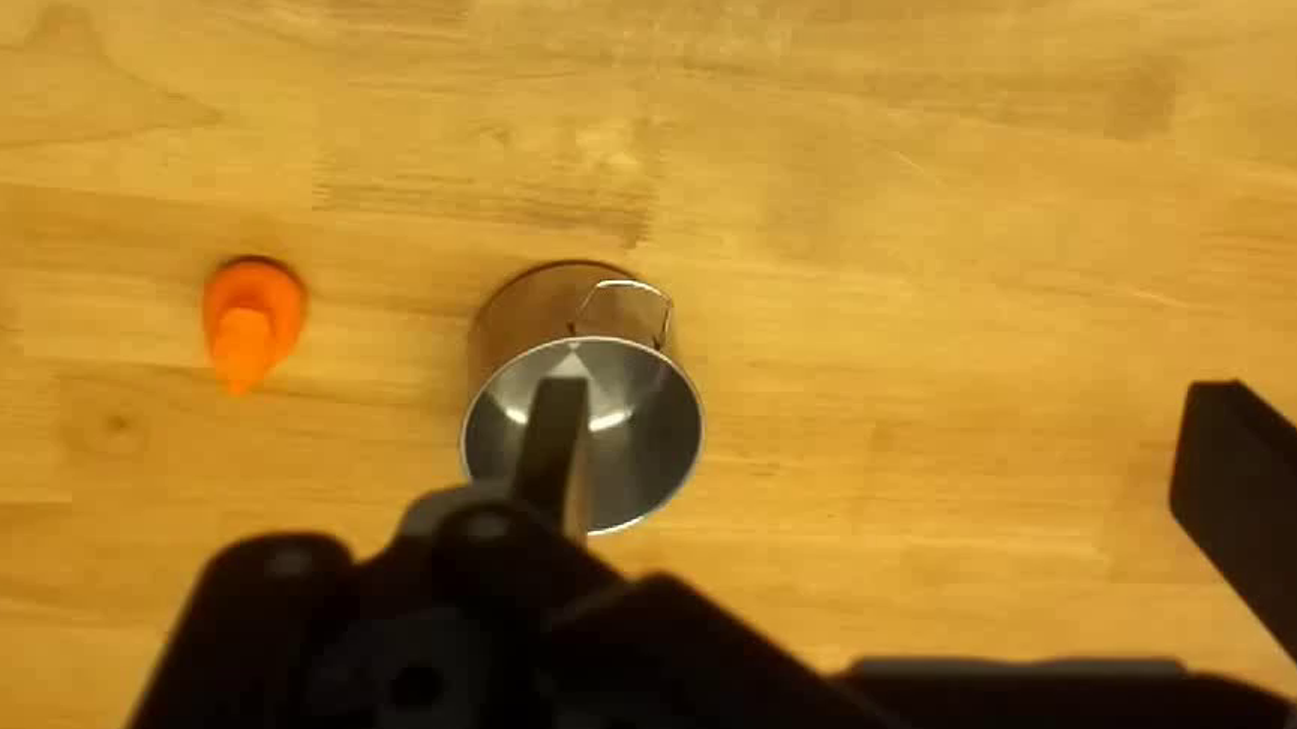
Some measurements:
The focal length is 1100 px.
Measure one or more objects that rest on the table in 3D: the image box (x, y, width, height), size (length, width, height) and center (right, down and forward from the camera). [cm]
- orange plastic object: [202, 258, 104, 136]; [3.6, 3.4, 4.3]; [-15.3, -2.1, 43.3] cm

